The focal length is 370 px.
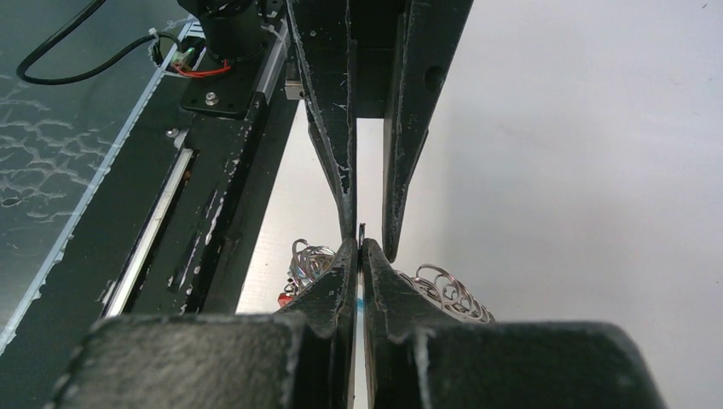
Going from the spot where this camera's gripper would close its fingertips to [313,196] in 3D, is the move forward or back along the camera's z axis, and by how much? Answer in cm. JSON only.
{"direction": "forward", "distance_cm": 19.9}

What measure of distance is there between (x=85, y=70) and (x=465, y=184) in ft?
1.43

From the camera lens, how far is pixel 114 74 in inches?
16.06

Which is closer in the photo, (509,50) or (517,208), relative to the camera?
(517,208)

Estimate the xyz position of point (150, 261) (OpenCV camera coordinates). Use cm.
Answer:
(-18.5, 4.9, 31.4)

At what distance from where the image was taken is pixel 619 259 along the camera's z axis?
1.073 ft

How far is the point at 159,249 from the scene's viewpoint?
31.6cm

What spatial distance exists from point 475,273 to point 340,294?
0.827 ft

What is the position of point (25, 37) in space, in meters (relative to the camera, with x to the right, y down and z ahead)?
(-0.401, -0.198, 0.430)

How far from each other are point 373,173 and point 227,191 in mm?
141

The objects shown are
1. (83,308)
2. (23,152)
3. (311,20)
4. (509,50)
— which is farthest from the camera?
(509,50)

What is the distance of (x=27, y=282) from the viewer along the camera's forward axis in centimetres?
29.6

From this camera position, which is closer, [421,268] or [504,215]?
[421,268]

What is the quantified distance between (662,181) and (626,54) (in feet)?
0.63

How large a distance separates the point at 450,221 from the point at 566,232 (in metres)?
0.11

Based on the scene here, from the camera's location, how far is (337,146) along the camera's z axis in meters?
0.14

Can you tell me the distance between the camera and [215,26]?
37.1 centimetres

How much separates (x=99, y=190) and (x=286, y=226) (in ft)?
0.59

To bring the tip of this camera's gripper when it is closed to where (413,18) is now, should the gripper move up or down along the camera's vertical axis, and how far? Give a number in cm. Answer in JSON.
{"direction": "up", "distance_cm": 8.0}

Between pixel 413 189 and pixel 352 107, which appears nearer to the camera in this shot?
pixel 352 107

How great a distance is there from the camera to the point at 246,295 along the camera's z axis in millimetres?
301

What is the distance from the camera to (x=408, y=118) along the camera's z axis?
0.14m

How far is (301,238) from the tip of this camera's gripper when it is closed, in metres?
0.19

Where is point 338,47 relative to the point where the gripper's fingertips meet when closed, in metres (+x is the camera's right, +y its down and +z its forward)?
(-0.008, -0.073, -0.021)

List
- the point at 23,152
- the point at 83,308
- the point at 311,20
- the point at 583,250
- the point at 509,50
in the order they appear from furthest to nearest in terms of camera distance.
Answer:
the point at 509,50 > the point at 23,152 > the point at 583,250 > the point at 83,308 > the point at 311,20

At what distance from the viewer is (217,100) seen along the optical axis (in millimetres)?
388

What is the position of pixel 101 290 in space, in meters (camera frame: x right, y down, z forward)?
(-0.214, 0.070, 0.295)
